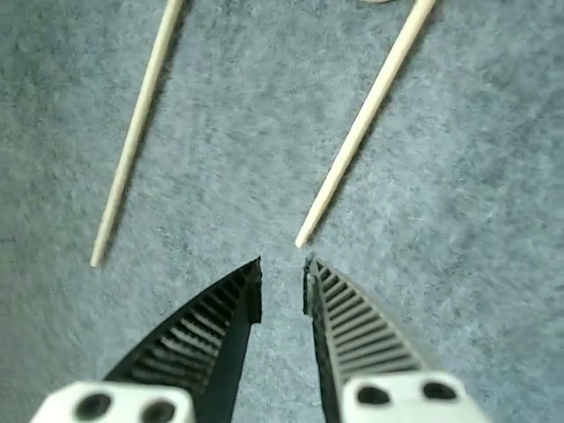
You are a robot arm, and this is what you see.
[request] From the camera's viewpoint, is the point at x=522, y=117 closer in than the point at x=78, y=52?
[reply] yes
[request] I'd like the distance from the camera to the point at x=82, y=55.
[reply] Approximately 0.215 m.
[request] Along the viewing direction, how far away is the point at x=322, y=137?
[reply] Close to 0.177 m.
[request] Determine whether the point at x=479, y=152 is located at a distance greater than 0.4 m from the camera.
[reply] no
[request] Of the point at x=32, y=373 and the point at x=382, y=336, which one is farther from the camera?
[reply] The point at x=32, y=373 is the more distant one.
